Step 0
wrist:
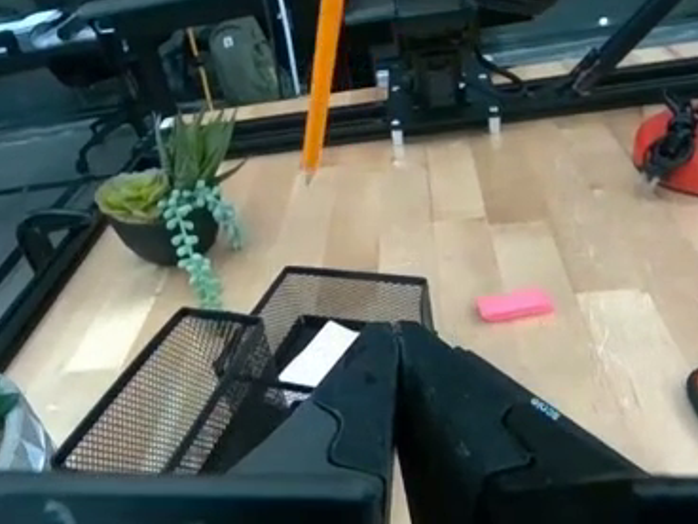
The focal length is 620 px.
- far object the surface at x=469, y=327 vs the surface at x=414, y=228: the surface at x=414, y=228
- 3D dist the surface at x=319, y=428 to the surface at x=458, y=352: 3 centimetres
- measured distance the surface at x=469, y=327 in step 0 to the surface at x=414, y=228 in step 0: 14 centimetres
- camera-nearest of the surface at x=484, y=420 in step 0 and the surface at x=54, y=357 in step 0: the surface at x=484, y=420 in step 0
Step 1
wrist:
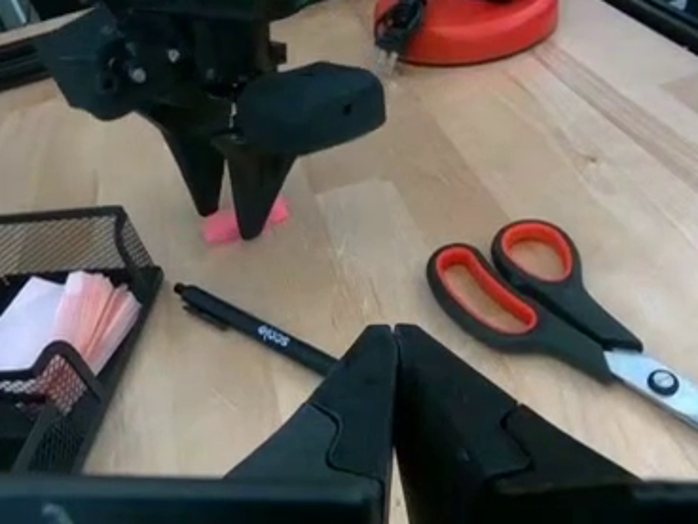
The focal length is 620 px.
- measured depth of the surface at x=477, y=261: 30 centimetres
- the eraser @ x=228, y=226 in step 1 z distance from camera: 36 centimetres
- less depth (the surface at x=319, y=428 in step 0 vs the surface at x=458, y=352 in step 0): the surface at x=319, y=428 in step 0
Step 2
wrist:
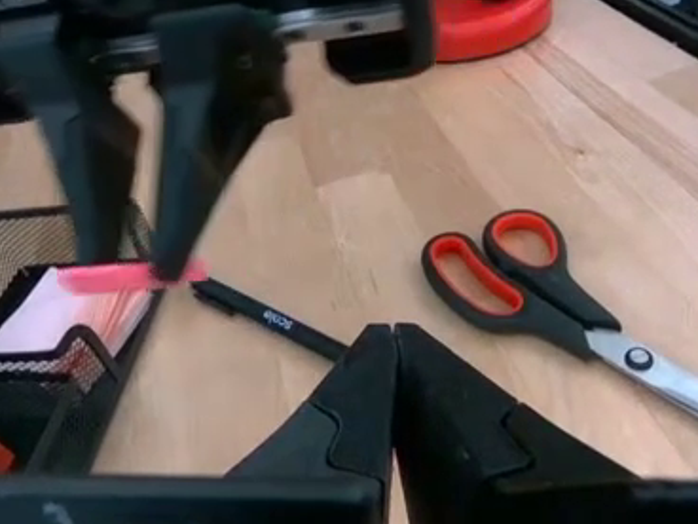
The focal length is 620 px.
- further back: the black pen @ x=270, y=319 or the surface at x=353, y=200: the surface at x=353, y=200
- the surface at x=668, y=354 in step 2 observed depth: 26 centimetres
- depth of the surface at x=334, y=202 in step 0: 60 centimetres
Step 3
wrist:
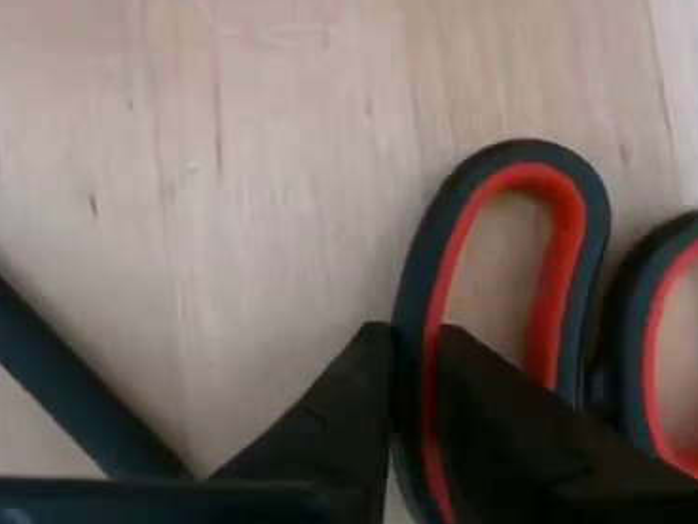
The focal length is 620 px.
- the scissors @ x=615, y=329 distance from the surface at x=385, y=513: 4 centimetres
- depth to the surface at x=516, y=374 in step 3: 8 centimetres
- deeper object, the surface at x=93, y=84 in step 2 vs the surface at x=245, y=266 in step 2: the surface at x=245, y=266 in step 2
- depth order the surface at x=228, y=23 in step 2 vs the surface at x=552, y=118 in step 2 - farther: the surface at x=552, y=118 in step 2
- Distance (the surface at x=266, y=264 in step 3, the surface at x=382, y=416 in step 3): 3 centimetres
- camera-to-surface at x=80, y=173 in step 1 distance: 44 centimetres
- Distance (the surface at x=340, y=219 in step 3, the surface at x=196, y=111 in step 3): 3 centimetres
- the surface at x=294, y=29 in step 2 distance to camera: 19 centimetres
